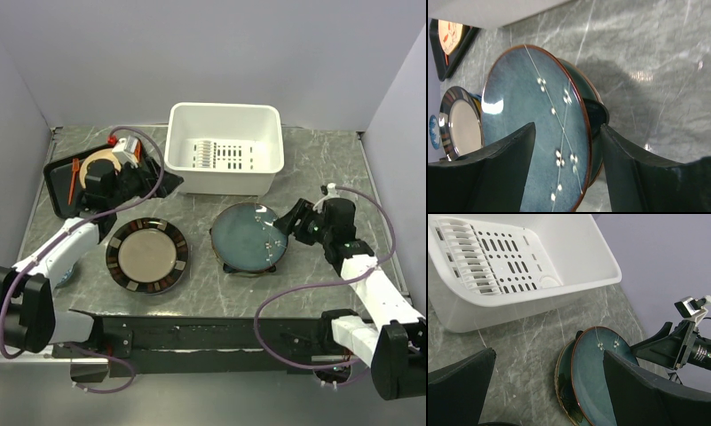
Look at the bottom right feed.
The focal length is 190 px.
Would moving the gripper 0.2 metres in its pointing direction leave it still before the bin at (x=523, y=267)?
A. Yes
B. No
A
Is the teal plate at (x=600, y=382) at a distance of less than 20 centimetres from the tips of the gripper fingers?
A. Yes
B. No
B
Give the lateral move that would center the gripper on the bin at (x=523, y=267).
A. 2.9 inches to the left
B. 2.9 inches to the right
A
